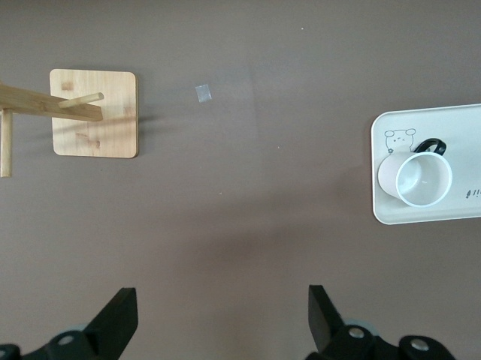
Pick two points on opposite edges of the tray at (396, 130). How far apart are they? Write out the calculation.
Actual size ≈ 22.0 cm
Edge pixels: (425, 109), (428, 220)
Size in the image = √((428 - 425)² + (220 - 109)²) = 111 px
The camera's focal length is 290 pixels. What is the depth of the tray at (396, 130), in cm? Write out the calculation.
Depth = focal length · actual size / size in the image = 290 · 22.0 / 111 = 57.5 cm
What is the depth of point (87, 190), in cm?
57.8
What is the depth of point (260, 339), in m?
0.622
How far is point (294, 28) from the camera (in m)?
0.530
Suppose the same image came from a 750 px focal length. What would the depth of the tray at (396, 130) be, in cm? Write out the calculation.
Depth = focal length · actual size / size in the image = 750 · 22.0 / 111 = 148.6 cm
